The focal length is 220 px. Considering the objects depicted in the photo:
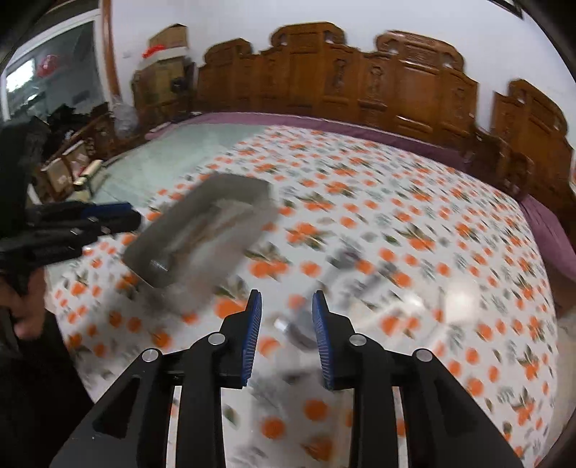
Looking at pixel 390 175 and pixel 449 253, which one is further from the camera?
pixel 390 175

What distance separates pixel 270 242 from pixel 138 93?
212.3 centimetres

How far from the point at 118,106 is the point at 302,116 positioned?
1547 mm

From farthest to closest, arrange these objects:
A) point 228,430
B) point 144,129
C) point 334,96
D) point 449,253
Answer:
point 144,129 → point 334,96 → point 449,253 → point 228,430

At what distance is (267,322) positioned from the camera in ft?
0.710

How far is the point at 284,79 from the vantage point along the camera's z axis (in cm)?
115.9

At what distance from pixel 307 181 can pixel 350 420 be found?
14.79 inches

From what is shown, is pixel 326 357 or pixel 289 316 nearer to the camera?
pixel 326 357

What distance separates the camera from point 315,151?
0.509m

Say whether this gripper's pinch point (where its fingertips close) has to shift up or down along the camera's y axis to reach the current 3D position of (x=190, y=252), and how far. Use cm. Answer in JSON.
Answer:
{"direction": "up", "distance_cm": 2.3}

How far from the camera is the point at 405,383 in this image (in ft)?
0.207

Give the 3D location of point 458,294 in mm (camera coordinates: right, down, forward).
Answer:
(219, 65, 214)

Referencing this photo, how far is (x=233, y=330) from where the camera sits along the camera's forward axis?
0.089 m

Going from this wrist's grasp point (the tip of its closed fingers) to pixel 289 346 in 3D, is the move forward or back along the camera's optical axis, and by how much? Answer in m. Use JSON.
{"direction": "forward", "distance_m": 0.068}

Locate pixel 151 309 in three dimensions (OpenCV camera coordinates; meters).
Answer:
(-0.164, 0.080, 0.224)

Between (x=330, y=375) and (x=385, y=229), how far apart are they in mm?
279

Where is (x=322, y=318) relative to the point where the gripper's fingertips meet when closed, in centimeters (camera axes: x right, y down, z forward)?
(1.5, -0.1, -3.2)

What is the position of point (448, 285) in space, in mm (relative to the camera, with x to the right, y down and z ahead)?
(209, 55, 228)

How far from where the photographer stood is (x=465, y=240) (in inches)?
11.05

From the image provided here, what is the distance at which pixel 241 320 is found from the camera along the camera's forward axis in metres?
0.096

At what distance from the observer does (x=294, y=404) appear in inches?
6.13

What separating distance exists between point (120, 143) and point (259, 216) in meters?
1.781

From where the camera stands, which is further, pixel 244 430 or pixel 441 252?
pixel 441 252

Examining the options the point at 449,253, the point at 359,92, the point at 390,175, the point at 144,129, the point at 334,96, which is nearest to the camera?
the point at 449,253

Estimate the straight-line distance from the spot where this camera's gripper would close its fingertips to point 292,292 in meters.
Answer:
0.113

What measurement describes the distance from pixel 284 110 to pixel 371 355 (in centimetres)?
149.9

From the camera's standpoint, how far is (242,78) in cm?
128.6
